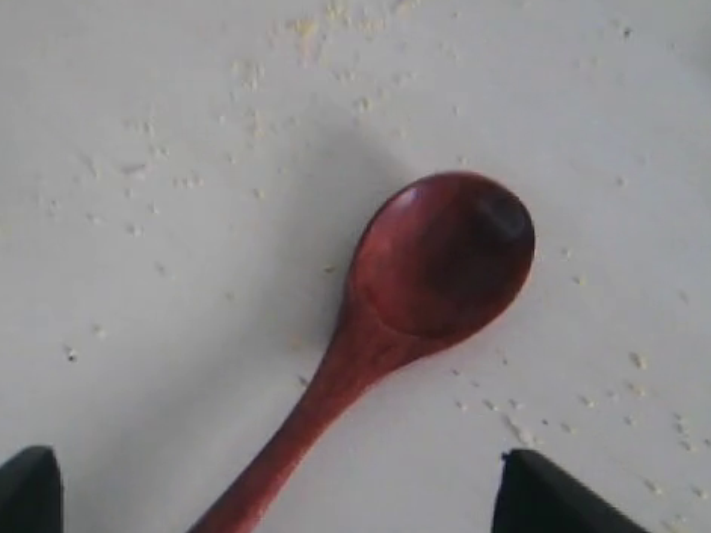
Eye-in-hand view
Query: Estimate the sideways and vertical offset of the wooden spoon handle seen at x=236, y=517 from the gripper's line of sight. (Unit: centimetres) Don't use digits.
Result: left by one centimetre, down by three centimetres
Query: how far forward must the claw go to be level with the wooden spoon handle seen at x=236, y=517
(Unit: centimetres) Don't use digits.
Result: four centimetres
